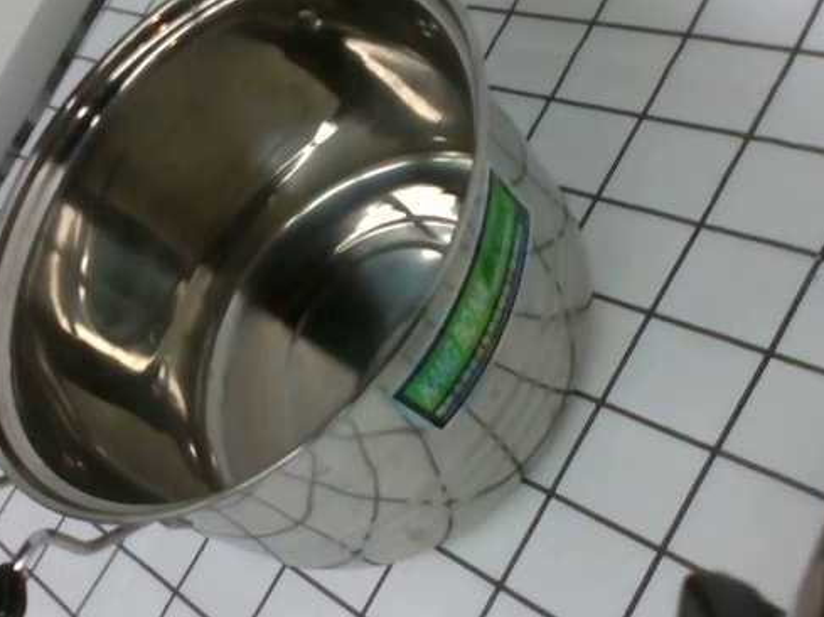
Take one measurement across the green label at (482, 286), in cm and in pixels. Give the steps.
True size: about 7.9 cm
Edge pixels: (426, 416), (519, 201)
Size in the image = sqrt((519 - 426)^2 + (416 - 201)^2) = 234 px
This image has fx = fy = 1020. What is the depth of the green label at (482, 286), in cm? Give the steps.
Distance from the camera = focal length * true size / size in the image = 1020 * 7.9 / 234 = 34.4 cm
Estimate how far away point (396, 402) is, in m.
0.31
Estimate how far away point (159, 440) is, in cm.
45.5
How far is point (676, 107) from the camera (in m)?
0.43
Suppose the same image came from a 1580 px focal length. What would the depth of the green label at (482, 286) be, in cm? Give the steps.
Distance from the camera = focal length * true size / size in the image = 1580 * 7.9 / 234 = 53.3 cm
